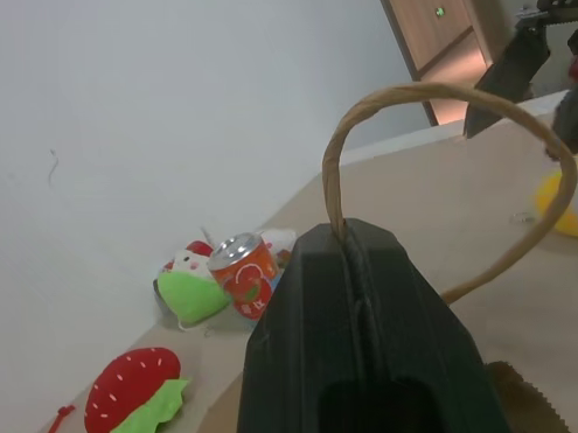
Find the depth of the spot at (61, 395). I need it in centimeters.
55.6 centimeters

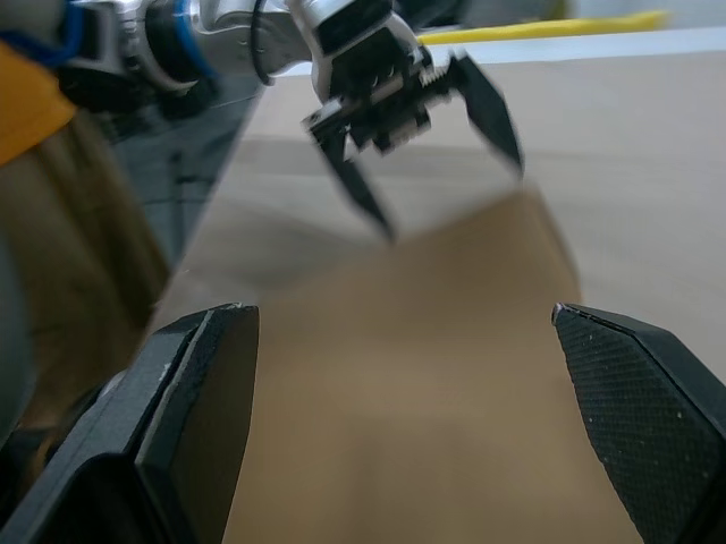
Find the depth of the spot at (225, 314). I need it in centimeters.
7.9 centimeters

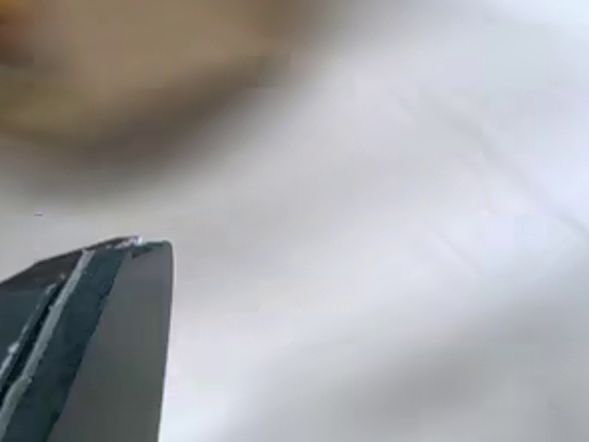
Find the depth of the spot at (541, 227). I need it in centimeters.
24.7 centimeters

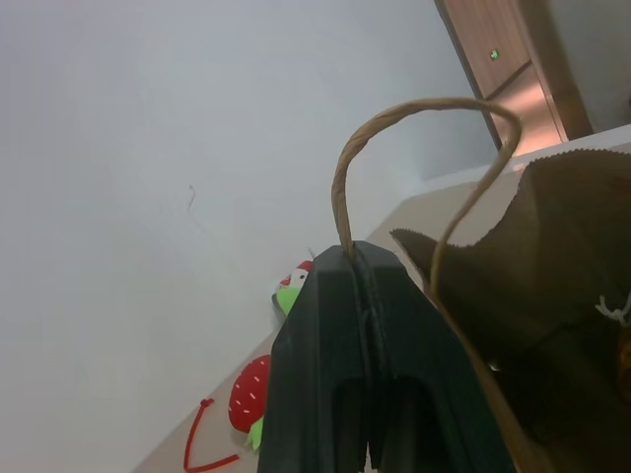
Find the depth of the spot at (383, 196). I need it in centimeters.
88.8 centimeters

